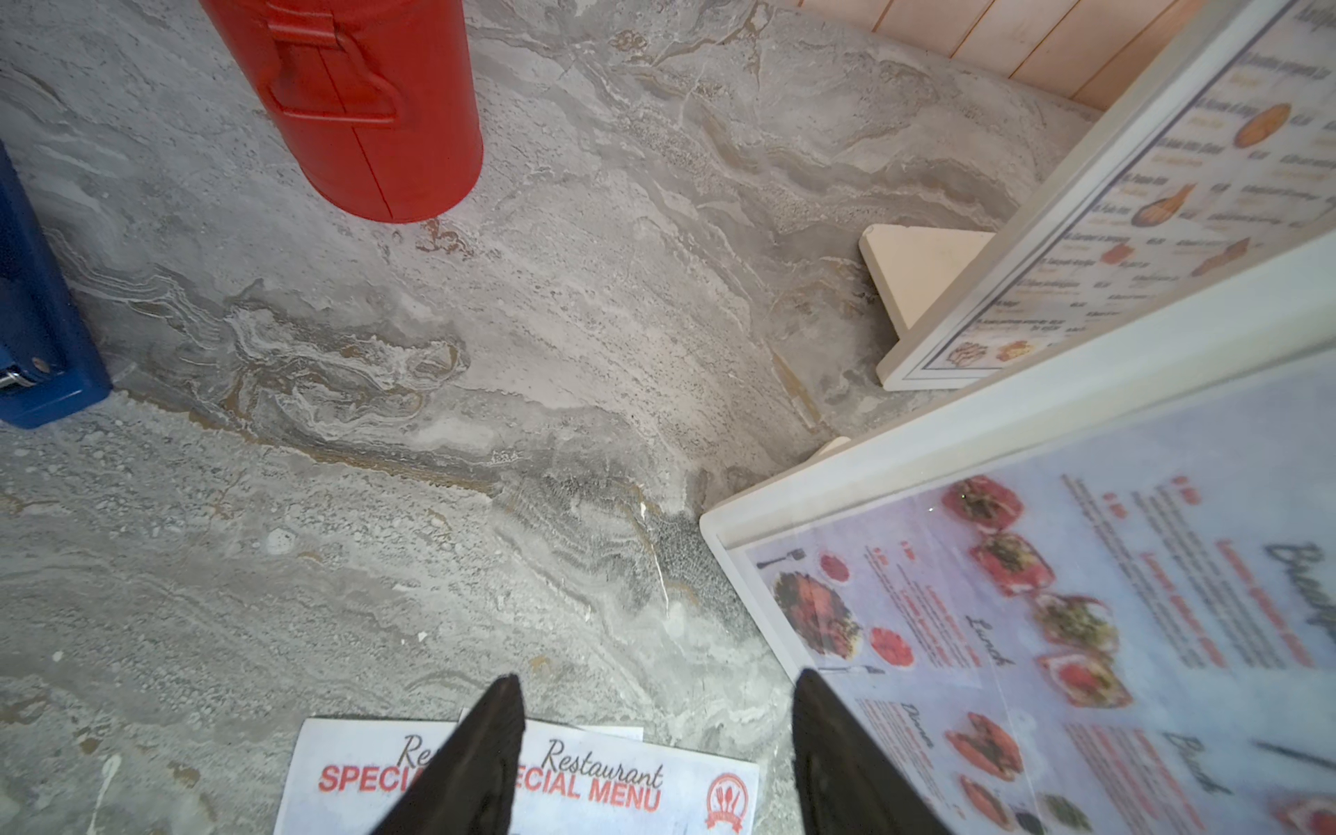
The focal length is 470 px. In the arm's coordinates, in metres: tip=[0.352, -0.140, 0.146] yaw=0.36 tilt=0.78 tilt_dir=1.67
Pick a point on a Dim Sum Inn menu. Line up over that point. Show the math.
Dim Sum Inn menu: at (1064, 621)
Where the gripper would land: (588, 622)
Gap right in the picture: about 0.115 m
Gap up in the picture: about 0.009 m
Picture right, in the arm's axes = (cos(yaw), sin(yaw)) = (cos(0.36), sin(0.36)) = (0.936, 0.352)
Picture up, in the arm's axes = (-sin(yaw), cos(yaw)) = (-0.352, 0.936)
Move = gap right * picture right + gap up * picture up = 0.115 * (0.936, 0.352) + 0.009 * (-0.352, 0.936) = (0.104, 0.049) m
Goal = tip + move = (0.352, -0.140) + (0.104, 0.049) = (0.456, -0.091) m
Distance to move = sqrt(0.104^2 + 0.049^2) = 0.115 m
Already lined up (within 0.02 m)? 0.115 >= 0.02, so no
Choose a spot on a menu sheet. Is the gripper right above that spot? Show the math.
Menu sheet: at (1194, 230)
Where the gripper would land: (588, 622)
Gap right in the picture: about 0.251 m
Gap up in the picture: about 0.158 m
Picture right, in the arm's axes = (cos(yaw), sin(yaw)) = (cos(0.36), sin(0.36)) = (0.936, 0.352)
Picture up, in the arm's axes = (-sin(yaw), cos(yaw)) = (-0.352, 0.936)
Move = gap right * picture right + gap up * picture up = 0.251 * (0.936, 0.352) + 0.158 * (-0.352, 0.936) = (0.179, 0.236) m
Goal = tip + move = (0.352, -0.140) + (0.179, 0.236) = (0.531, 0.096) m
Distance to move = sqrt(0.179^2 + 0.236^2) = 0.296 m
Lined up (within 0.02 m)? 0.296 >= 0.02, so no
